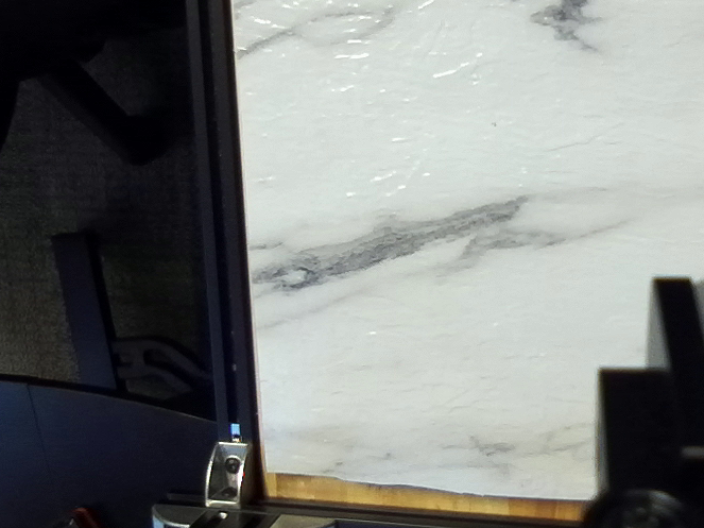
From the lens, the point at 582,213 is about 508 mm away.
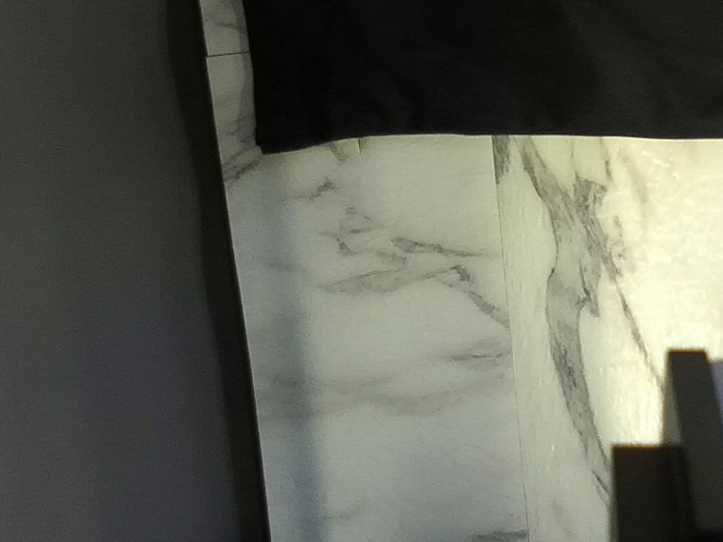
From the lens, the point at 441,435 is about 604 mm away.
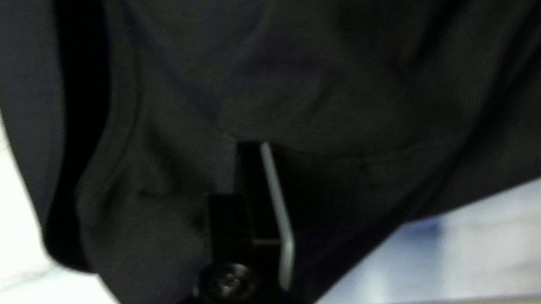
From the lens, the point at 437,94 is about 183 mm away.
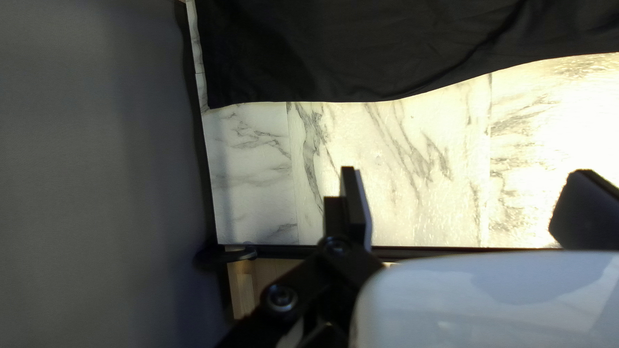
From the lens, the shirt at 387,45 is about 516 mm away.
